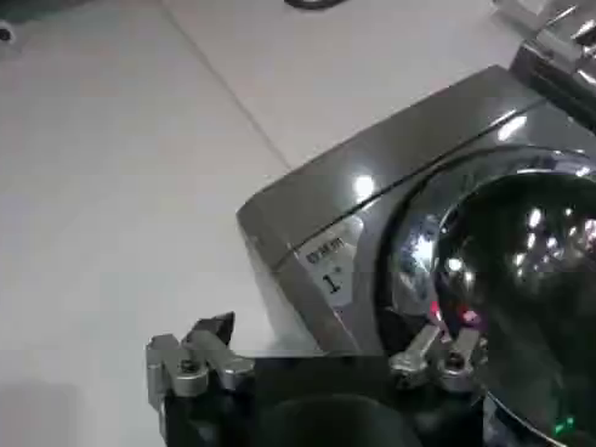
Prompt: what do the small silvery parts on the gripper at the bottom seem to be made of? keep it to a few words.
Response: metal, by the look of it

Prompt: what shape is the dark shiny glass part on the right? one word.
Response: round

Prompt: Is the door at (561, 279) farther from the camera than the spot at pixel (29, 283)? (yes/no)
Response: no

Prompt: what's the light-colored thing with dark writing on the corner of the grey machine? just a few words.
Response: a label or sticker

